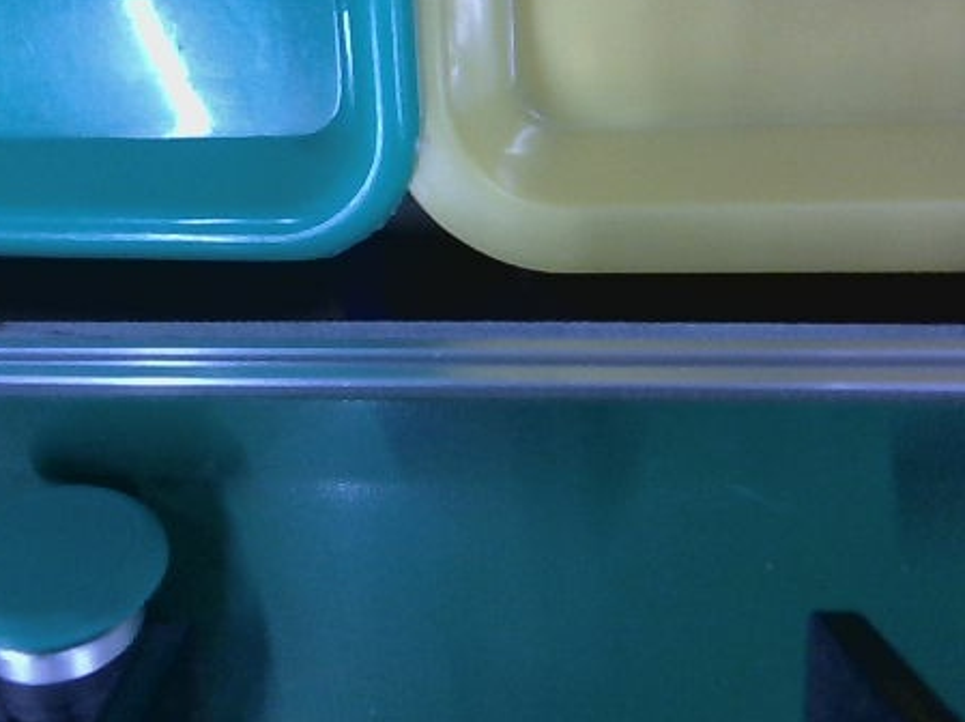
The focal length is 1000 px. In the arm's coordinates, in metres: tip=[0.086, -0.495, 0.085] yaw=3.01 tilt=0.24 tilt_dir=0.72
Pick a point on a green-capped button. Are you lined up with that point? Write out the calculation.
Green-capped button: pixel (63, 561)
Where the gripper would land: (508, 561)
Gap right in the picture ≈ -0.083 m
Gap up in the picture ≈ -0.003 m
Picture right, in the arm's axes = (cos(yaw), sin(yaw)) = (cos(3.01), sin(3.01)) = (-0.991, 0.131)
Picture up, in the arm's axes = (-sin(yaw), cos(yaw)) = (-0.131, -0.991)
Move = gap right × picture right + gap up × picture up = -0.083 × (-0.991, 0.131) + (-0.003) × (-0.131, -0.991) = (0.083, -0.008) m
Target = tip + move = (0.086, -0.495) + (0.083, -0.008) = (0.169, -0.503) m
Length of the move = √(0.083² + (-0.008)²) = 0.083 m
Lined up (within 0.02 m)? 0.083 ≥ 0.02, so no
